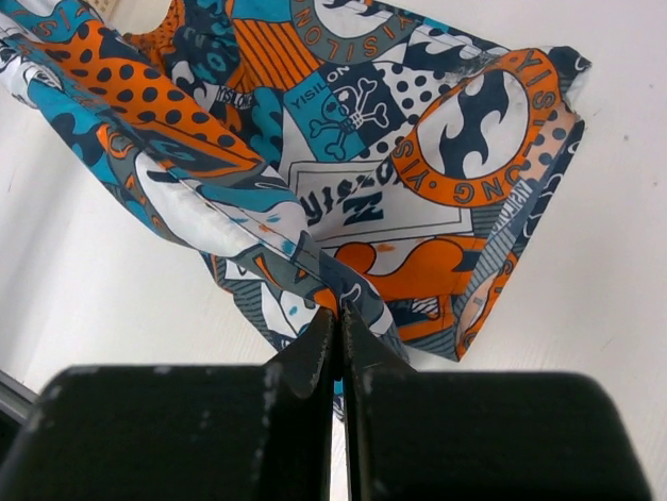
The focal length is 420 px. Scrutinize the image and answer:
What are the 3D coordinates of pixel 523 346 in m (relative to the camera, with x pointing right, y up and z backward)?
(0.183, -0.093, -0.399)

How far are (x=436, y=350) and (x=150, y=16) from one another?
577 mm

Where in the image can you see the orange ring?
[490, 127]

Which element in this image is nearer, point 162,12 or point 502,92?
point 502,92

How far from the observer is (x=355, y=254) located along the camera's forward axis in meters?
0.429

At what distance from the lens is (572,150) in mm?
391

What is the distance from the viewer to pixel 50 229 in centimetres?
53.4

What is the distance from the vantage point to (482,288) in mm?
399

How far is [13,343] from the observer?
0.525 m

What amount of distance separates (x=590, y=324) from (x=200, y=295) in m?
0.411

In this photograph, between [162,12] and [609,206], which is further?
[162,12]

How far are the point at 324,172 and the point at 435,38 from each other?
0.635 ft

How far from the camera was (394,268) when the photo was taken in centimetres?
41.8

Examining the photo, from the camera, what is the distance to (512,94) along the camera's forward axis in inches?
15.38

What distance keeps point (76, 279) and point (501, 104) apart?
537mm

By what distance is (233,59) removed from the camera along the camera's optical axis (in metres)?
0.513

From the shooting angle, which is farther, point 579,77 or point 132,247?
point 132,247

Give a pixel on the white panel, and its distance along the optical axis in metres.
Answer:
(352, 201), 0.437 metres

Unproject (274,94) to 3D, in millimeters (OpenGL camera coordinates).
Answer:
(-74, 189, -491)
